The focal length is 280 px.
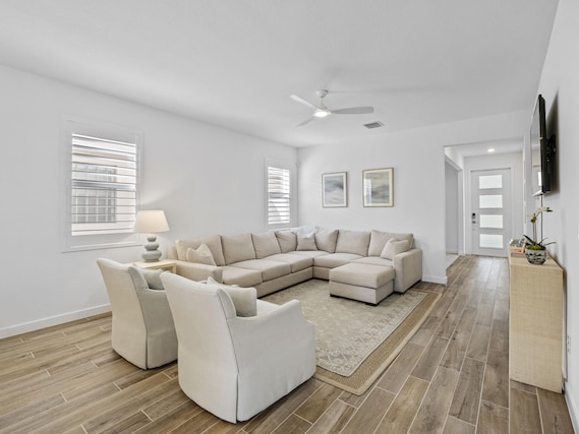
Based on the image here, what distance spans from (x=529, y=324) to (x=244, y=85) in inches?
140

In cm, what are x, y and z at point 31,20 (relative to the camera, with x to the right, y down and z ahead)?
(-205, -155, 220)

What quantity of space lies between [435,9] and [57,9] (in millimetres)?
2802

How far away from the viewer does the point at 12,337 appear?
289 cm

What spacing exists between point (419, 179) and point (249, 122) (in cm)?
320

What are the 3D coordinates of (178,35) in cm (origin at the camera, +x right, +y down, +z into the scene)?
(-95, -155, 239)

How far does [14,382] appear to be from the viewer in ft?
7.17

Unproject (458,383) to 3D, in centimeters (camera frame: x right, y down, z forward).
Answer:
(130, 128, 222)

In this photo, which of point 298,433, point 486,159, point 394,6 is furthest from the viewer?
point 486,159

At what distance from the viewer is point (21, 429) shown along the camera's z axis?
5.64 ft

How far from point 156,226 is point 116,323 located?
4.45 ft

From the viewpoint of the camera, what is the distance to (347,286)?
4.10 m

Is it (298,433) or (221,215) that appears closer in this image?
(298,433)

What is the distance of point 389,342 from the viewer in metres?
2.88

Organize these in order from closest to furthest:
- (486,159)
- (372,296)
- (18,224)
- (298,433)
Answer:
(298,433), (18,224), (372,296), (486,159)

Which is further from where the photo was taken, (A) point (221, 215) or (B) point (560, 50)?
(A) point (221, 215)

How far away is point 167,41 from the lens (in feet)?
8.12

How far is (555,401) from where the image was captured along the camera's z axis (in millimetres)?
2007

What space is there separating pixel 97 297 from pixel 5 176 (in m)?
1.67

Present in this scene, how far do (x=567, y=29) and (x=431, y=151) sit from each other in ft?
10.8

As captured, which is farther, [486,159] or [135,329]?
[486,159]

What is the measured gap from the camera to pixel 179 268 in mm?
3791

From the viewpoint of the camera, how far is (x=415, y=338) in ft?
9.72
